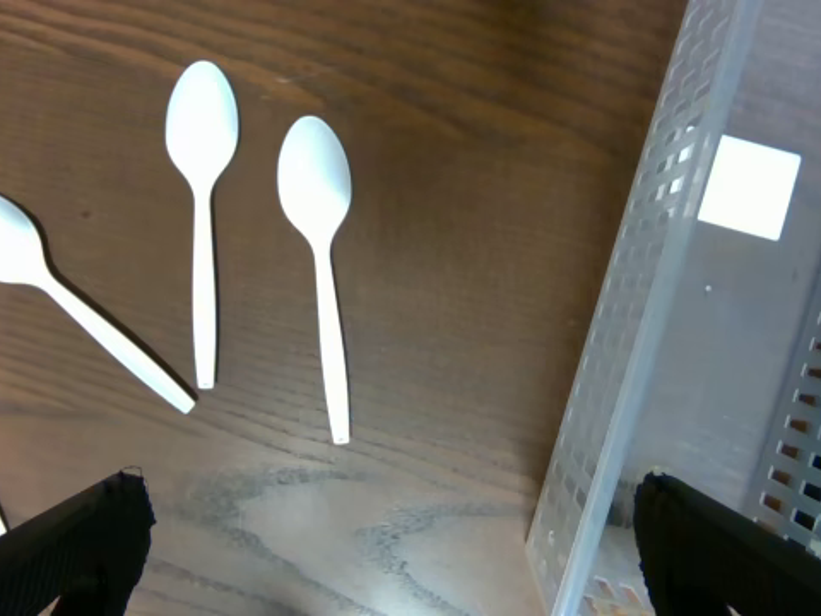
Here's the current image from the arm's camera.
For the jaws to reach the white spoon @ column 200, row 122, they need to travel 9.4 cm to the left, 3.3 cm up and 22.4 cm forward.
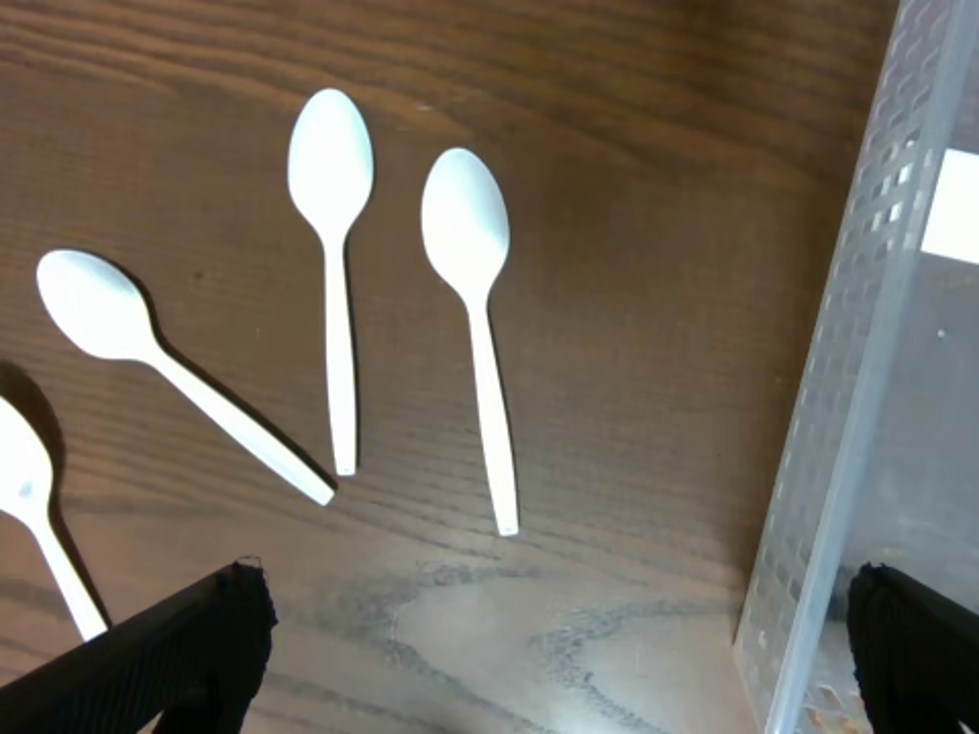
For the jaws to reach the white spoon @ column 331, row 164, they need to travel 9.5 cm to the left, 2.6 cm up and 22.4 cm forward.
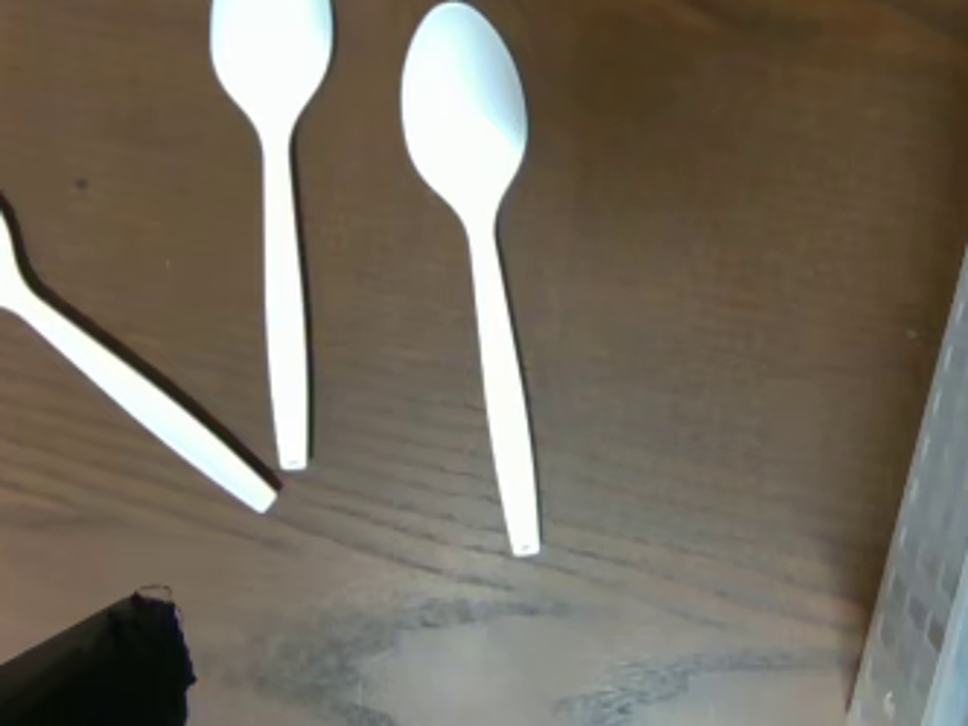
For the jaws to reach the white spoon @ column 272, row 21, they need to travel 9.5 cm to the left, 2.6 cm up and 22.4 cm forward.
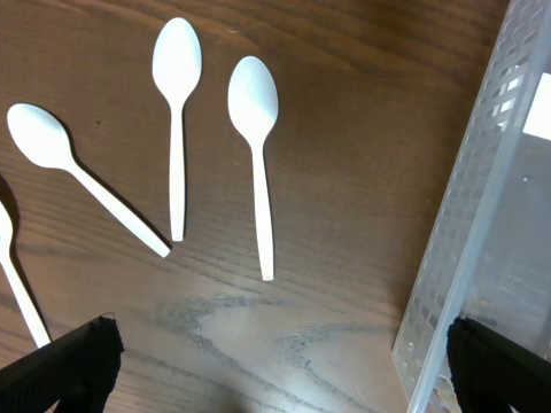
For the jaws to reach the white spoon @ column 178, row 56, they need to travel 7.6 cm to the left, 5.1 cm up and 22.7 cm forward.
